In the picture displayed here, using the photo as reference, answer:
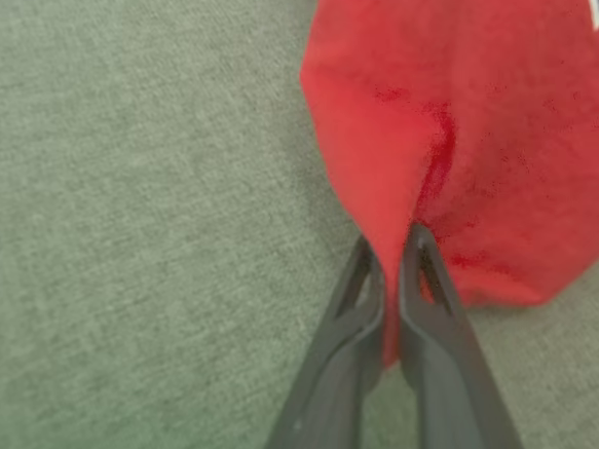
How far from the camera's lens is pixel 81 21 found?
151 mm

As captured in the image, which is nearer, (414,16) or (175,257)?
(414,16)

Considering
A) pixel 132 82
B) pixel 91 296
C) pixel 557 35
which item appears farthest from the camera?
pixel 132 82

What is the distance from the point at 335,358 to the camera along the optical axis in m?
0.072

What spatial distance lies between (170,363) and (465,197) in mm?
65

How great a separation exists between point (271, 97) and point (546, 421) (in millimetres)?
101

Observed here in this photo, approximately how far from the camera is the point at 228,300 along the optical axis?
0.106m

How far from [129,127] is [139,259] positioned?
3.6 cm

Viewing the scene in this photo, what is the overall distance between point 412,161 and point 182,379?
59mm

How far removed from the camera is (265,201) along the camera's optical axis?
0.117m

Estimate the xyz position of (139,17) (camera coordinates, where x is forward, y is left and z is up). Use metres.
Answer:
(0.152, 0.047, 0.061)

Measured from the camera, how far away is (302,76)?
0.109 m

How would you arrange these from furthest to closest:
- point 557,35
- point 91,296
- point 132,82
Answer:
point 132,82, point 91,296, point 557,35

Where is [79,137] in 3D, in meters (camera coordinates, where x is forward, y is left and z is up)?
(0.126, 0.051, 0.021)

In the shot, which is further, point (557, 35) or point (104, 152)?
point (104, 152)

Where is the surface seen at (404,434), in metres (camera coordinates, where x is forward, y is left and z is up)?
(0.094, -0.020, -0.039)

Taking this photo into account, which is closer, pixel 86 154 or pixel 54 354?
pixel 54 354

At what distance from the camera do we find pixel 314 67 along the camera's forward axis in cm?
10.5

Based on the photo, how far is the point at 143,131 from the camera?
12.7cm

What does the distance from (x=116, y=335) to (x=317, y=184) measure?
52 millimetres

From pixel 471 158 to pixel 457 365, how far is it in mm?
43

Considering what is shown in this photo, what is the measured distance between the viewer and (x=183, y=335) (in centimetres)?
10.2

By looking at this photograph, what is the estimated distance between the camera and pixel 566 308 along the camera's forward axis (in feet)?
0.353
